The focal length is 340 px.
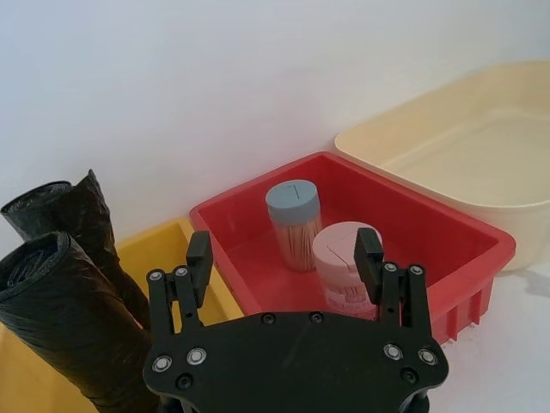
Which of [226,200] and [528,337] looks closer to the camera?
[528,337]

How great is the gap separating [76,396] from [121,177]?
19.5 cm

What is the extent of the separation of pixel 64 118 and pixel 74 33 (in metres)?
0.071

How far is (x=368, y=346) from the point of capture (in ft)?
0.340

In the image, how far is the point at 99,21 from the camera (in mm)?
286

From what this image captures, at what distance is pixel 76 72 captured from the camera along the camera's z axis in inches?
11.44

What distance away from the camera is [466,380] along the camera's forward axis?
0.745 feet

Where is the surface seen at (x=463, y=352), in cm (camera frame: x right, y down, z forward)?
(13.8, 10.6, 24.4)

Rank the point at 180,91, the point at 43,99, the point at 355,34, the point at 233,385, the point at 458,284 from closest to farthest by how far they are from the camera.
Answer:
the point at 233,385 → the point at 458,284 → the point at 43,99 → the point at 180,91 → the point at 355,34

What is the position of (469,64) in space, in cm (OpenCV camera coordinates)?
(30.4, -22.1, 52.1)

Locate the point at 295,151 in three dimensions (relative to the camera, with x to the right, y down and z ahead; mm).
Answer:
(27, -71, 437)

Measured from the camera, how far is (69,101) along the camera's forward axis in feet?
0.968

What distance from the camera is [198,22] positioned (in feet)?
1.072

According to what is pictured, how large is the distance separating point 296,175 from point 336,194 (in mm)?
53

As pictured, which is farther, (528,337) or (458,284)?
(528,337)

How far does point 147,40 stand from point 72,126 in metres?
0.105

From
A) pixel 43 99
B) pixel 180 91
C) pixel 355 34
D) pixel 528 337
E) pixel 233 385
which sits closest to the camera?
pixel 233 385

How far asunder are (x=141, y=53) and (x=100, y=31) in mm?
37

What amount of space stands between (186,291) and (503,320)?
251 millimetres

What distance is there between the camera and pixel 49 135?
11.64 inches

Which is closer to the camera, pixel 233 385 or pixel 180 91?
pixel 233 385

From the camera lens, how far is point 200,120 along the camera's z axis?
0.363 m

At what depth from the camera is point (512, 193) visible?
39.4 cm
